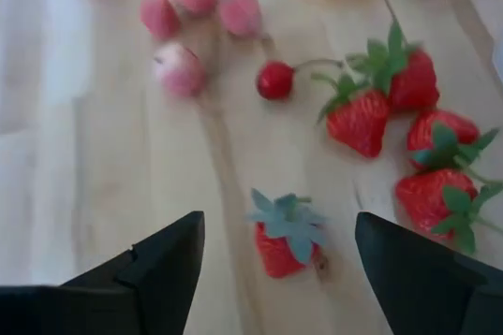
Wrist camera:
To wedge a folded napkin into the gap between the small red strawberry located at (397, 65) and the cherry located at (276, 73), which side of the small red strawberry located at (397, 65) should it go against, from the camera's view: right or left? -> left
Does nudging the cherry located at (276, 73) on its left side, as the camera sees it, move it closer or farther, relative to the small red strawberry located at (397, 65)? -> closer
